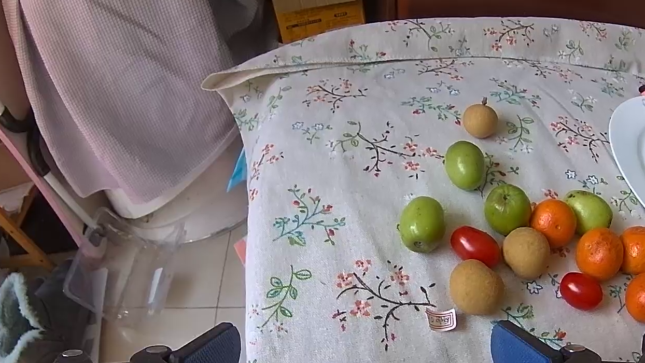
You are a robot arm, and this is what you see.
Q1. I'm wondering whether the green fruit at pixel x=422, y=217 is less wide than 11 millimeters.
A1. Nope.

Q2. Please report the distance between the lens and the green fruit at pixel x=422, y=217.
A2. It's roughly 21.5 centimeters from the lens.

